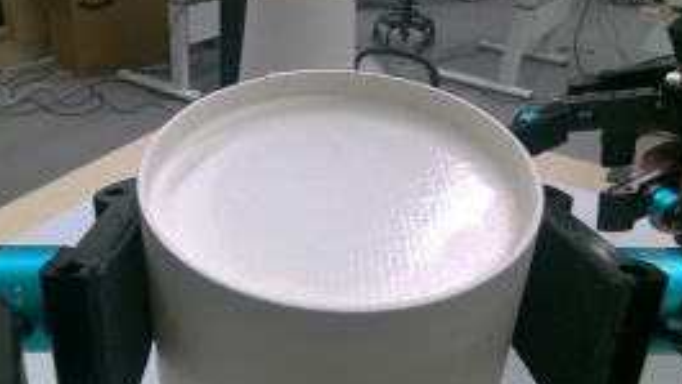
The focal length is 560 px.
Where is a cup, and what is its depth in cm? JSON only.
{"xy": [335, 197], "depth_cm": 8.6}
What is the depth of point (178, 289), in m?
0.08
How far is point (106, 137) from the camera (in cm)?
199.6
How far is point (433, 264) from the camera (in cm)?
7.6
